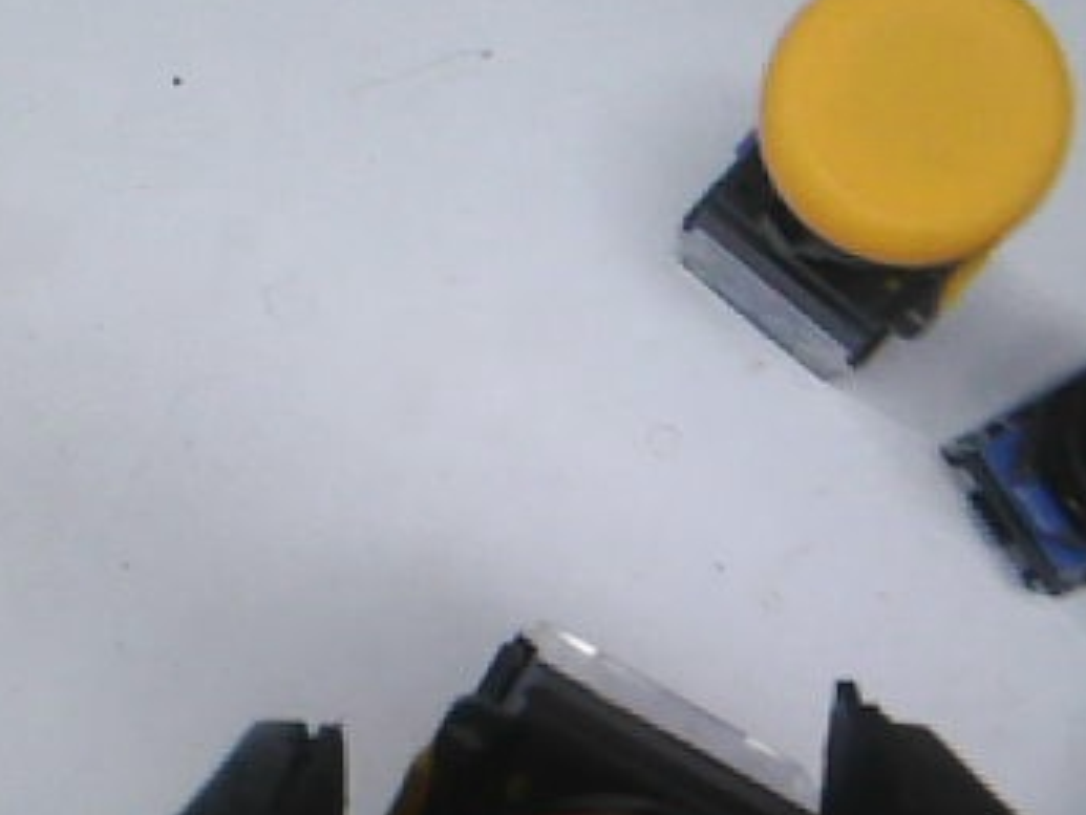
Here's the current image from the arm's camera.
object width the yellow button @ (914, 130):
38 millimeters
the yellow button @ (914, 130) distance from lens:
183 millimeters
